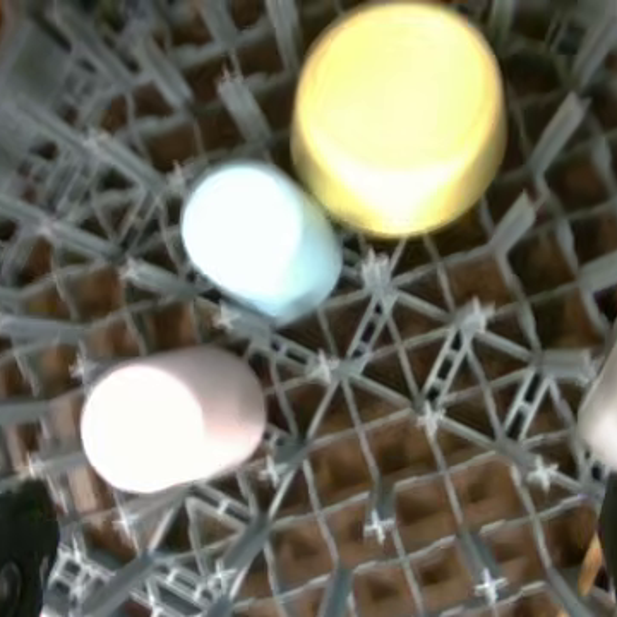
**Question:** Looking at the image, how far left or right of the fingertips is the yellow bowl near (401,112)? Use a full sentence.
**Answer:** The horizontal offset in the image from the tool tip to the yellow bowl is 3.4 cm to the right.

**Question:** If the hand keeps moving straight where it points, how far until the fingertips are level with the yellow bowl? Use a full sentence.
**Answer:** The fingertips would draw even with the yellow bowl after a forward move of 20.8 cm.

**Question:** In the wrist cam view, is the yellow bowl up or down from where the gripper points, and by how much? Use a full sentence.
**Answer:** In the gripper's frame, the yellow bowl sits relative to its pointing line, up or down, at 4.0 cm up.

